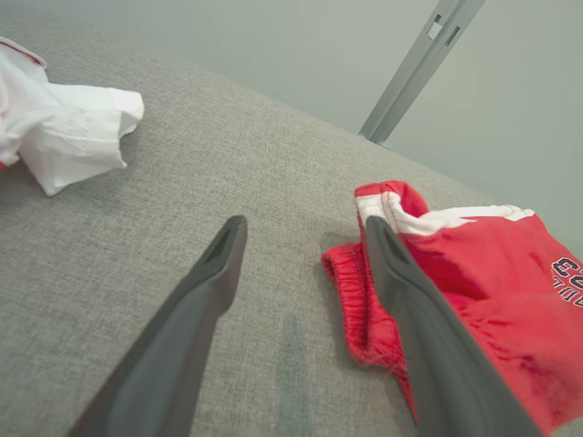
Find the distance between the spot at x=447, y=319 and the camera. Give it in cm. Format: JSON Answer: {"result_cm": 6.8}
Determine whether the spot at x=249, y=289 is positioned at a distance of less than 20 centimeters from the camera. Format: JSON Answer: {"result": true}
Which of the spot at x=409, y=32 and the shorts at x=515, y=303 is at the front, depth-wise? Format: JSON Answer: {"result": "shorts at x=515, y=303"}
